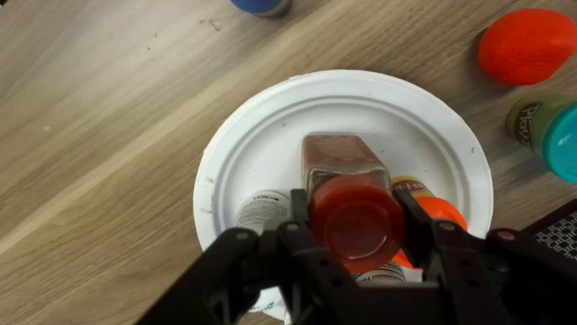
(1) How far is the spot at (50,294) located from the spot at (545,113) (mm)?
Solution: Around 424 mm, point to point.
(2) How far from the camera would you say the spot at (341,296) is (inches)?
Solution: The camera is 3.2 in from the spot at (341,296).
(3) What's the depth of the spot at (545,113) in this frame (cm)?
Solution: It's about 19.7 cm away.
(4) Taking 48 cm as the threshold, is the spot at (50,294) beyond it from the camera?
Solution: Nope
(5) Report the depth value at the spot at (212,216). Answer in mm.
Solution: That's 251 mm.
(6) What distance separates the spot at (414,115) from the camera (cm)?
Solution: That's 21.4 cm.
